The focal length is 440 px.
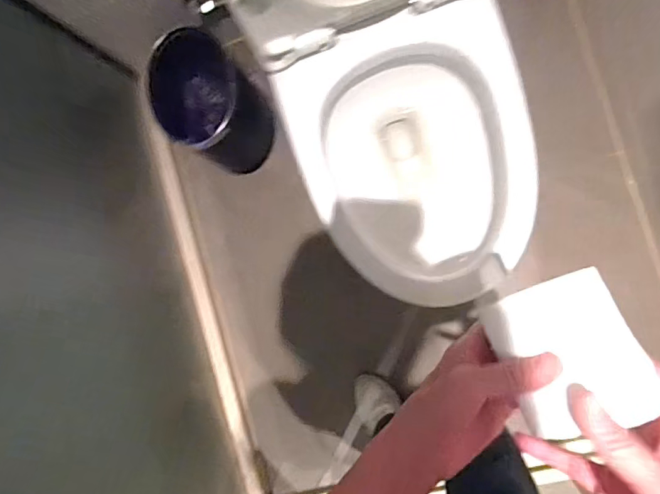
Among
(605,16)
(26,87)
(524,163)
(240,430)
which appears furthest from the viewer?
(240,430)

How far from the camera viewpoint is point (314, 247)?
1.182 m

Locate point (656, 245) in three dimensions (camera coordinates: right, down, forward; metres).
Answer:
(0.721, -0.003, 0.979)

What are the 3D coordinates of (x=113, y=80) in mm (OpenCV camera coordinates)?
(-507, -391, 1040)

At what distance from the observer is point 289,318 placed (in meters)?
1.182

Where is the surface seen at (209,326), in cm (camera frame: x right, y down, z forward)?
(-30.4, 20.1, 112.3)

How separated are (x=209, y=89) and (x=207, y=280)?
0.468 m

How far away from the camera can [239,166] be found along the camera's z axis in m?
1.173

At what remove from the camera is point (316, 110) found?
0.724m

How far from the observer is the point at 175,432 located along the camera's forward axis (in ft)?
3.064

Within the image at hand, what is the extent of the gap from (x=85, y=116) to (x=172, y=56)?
24.2 cm

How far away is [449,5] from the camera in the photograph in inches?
27.48

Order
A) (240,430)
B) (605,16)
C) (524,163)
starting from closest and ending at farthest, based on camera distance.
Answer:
(524,163), (605,16), (240,430)

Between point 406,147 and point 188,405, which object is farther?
point 188,405

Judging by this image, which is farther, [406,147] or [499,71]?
[406,147]

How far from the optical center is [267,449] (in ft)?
3.734

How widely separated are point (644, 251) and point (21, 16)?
137.0 cm

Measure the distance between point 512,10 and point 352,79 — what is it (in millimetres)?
615

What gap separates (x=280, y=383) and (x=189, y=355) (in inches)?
9.87

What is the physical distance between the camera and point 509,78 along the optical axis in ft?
2.184

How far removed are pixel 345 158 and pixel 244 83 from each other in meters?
0.402

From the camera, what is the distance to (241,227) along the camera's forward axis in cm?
119.3

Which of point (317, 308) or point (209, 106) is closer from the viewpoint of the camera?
point (209, 106)
